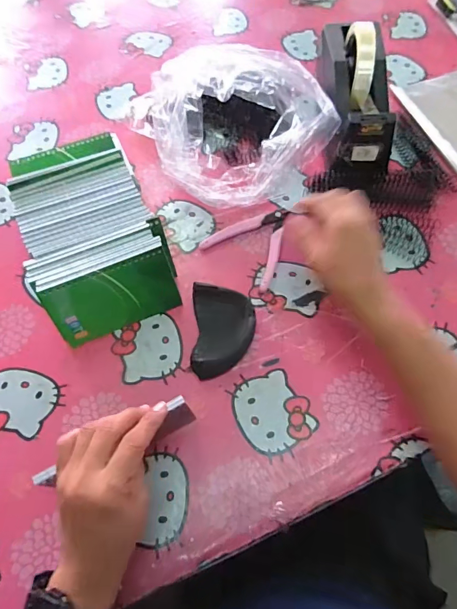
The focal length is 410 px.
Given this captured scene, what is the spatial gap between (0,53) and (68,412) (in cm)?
64.2

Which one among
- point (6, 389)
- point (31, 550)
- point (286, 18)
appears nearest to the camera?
point (31, 550)

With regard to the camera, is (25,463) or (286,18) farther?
(286,18)

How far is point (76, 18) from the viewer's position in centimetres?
72.8

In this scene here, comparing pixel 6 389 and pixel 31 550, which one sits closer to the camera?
pixel 31 550

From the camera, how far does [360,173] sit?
1.697 feet

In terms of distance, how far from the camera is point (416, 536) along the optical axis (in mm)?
465

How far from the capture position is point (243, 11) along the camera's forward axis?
729 mm

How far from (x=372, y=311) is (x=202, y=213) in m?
0.26

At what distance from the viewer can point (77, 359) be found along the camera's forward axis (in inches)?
17.64

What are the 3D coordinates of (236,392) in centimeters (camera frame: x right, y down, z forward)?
(0.8, 9.2, 42.9)

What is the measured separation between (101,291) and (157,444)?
0.17 metres

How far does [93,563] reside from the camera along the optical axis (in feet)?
0.93

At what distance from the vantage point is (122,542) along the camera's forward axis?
0.953ft

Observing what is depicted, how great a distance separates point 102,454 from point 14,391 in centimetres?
19.4

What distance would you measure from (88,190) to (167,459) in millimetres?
304

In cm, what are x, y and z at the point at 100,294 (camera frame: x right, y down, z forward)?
(-13.3, -1.0, 43.1)

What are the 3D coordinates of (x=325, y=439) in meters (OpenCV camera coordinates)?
(0.097, 0.134, 0.410)

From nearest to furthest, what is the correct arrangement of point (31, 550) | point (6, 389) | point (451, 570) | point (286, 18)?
point (31, 550) → point (6, 389) → point (451, 570) → point (286, 18)

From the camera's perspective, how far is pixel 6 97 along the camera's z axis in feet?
2.10

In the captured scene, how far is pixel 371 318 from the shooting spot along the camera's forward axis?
0.37 meters

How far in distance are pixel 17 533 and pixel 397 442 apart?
368mm

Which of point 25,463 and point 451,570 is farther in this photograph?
point 451,570
